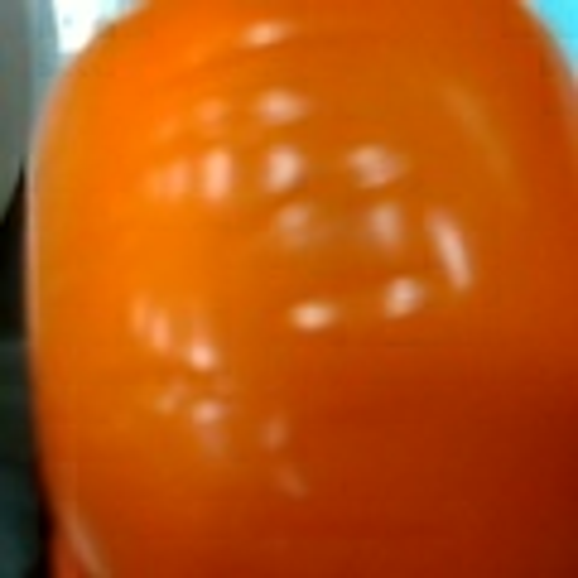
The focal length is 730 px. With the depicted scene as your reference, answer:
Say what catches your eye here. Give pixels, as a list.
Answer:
- carrot (301, 315)

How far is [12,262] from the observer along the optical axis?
254 millimetres

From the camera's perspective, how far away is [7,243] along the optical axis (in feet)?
0.828

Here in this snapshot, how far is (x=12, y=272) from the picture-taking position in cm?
25.4
